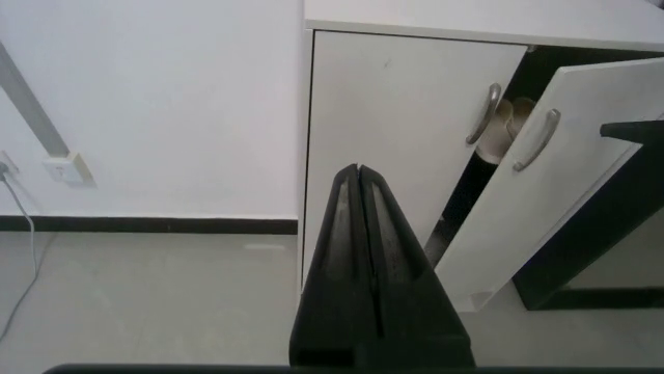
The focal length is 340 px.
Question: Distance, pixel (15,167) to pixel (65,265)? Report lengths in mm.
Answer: About 320 millimeters

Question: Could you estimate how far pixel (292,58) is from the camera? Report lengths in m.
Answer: About 0.721 meters

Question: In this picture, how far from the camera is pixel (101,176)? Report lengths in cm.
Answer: About 94.5 centimeters

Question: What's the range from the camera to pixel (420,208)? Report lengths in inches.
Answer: About 25.3 inches

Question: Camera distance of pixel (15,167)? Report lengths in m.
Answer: About 0.908 meters

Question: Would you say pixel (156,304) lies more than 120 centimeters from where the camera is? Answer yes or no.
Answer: No

